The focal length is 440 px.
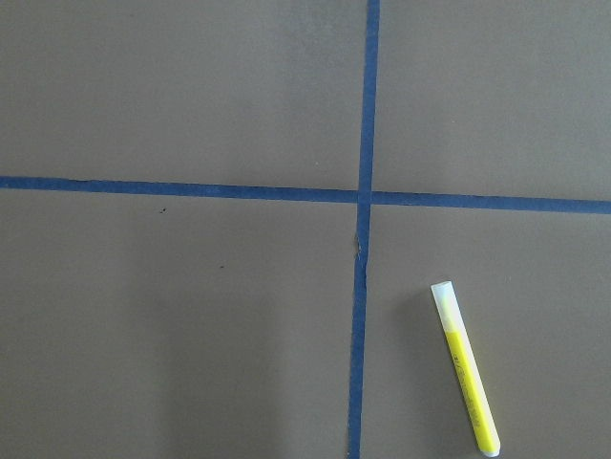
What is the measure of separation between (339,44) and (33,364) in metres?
0.353

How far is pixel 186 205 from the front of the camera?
13.88 inches

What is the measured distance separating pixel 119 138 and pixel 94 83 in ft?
0.164

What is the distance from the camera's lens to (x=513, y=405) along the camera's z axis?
340mm

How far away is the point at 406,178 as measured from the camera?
34.9cm

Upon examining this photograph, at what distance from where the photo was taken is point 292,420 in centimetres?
34.4

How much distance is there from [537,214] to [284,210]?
0.651 feet

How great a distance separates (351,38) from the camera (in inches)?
13.95

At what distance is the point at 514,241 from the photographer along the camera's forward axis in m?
0.345

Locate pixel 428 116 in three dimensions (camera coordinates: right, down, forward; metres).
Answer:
(0.096, -0.089, 0.350)

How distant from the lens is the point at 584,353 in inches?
13.40

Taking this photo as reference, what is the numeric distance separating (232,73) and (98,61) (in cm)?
11.0

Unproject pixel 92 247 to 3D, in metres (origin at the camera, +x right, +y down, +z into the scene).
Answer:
(-0.172, 0.015, 0.353)

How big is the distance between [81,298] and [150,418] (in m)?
0.109

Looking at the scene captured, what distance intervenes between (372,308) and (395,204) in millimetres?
84

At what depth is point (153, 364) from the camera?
1.143ft

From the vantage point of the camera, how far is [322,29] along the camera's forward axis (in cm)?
35.5

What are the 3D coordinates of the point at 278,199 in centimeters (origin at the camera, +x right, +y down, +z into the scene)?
(-2.3, -2.3, 35.0)
